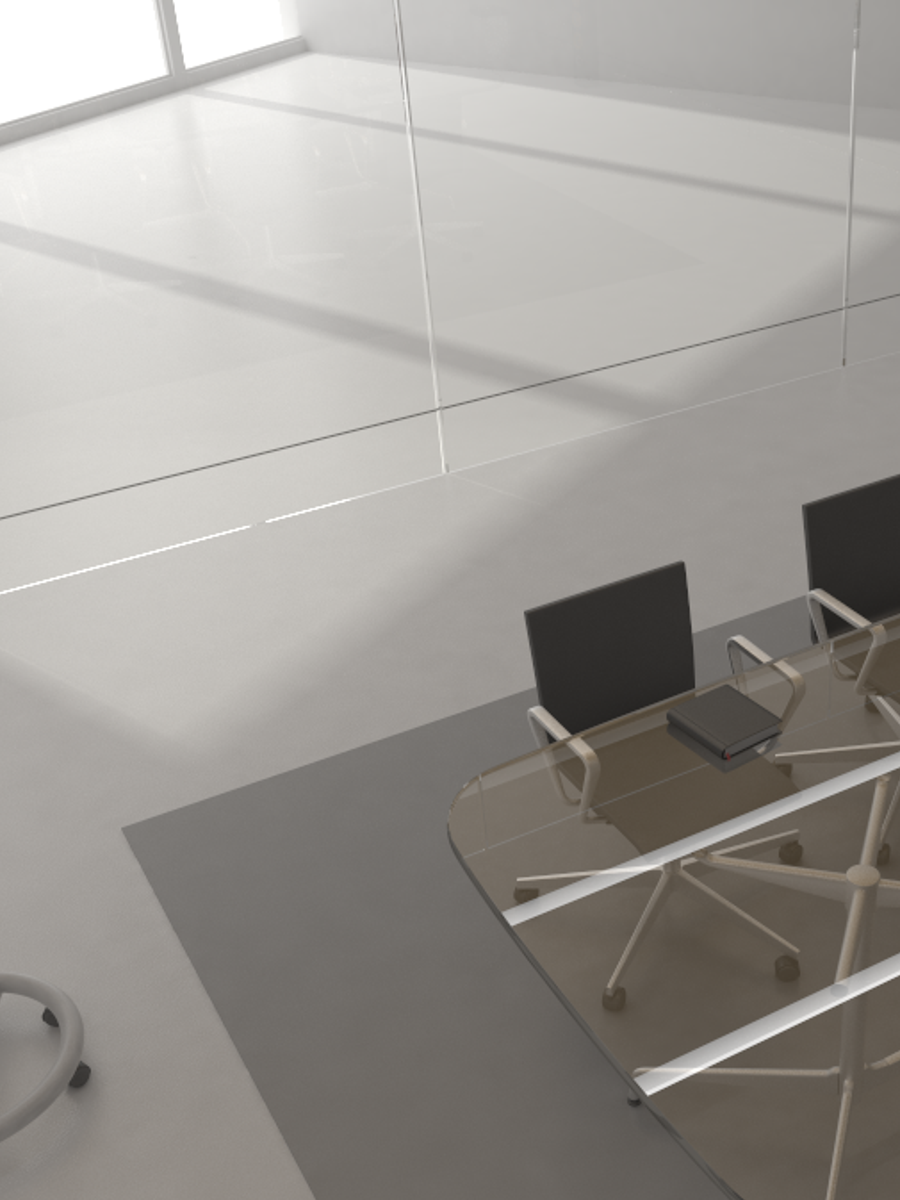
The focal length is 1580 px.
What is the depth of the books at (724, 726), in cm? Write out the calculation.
Opposite edges: (668, 713), (781, 730)
Real size ≈ 23.6 cm
Size in pixels = √((781 - 668)² + (730 - 713)²) = 114 px
Distance from the camera = focal length · real size / size in pixels = 1580 · 23.6 / 114 = 327.1 cm
